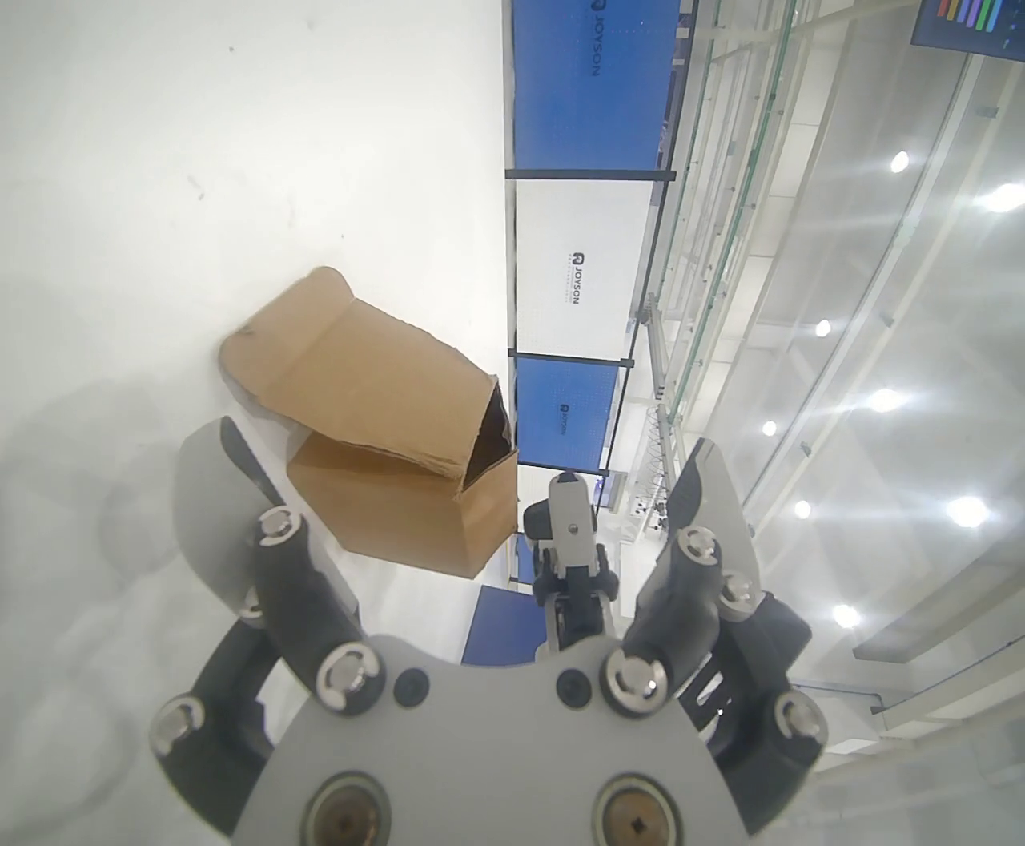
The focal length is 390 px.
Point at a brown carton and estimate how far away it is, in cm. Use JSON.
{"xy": [407, 462], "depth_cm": 16.5}
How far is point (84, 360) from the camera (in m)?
0.090
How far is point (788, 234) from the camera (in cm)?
481.0
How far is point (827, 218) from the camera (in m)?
4.260
